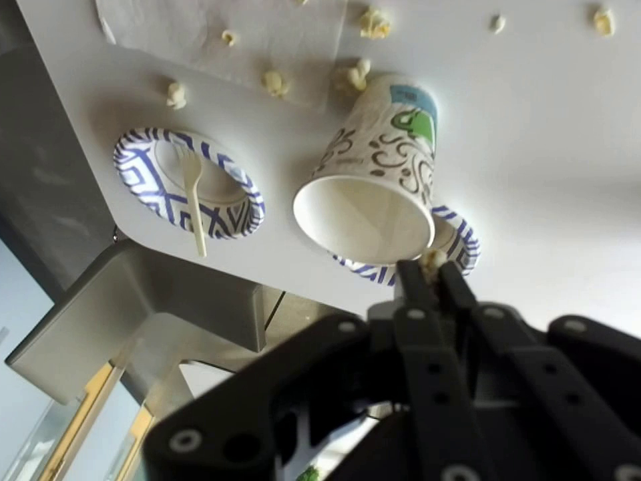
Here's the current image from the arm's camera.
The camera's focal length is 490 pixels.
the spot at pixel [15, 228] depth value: 250.6 centimetres
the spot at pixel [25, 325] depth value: 277.8 centimetres
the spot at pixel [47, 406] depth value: 317.0 centimetres
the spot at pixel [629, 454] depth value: 7.1 centimetres
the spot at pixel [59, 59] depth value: 42.8 centimetres
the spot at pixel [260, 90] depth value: 38.7 centimetres
